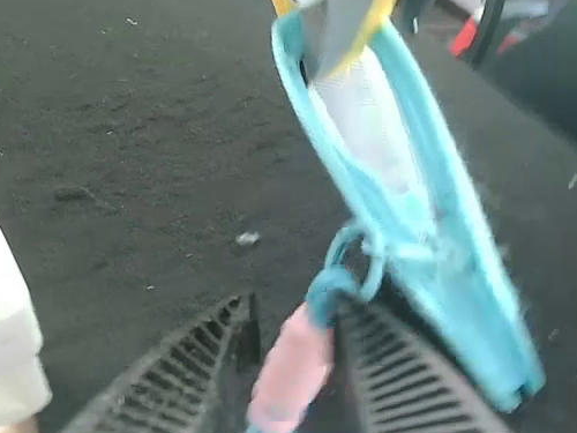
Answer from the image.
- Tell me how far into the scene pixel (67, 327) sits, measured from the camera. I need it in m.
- From the viewpoint of this photo, pixel (67, 327) is 0.27m away.
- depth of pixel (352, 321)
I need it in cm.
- The range from the camera to pixel (352, 321) is 12cm.
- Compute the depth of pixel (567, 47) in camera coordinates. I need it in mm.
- Looking through the camera, pixel (567, 47) is about 619mm away.
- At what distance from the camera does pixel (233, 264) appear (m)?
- The distance from the camera to pixel (233, 264) is 0.31m.
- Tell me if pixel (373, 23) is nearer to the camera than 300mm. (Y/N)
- Y.
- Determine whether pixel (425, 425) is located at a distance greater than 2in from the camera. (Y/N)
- Y.
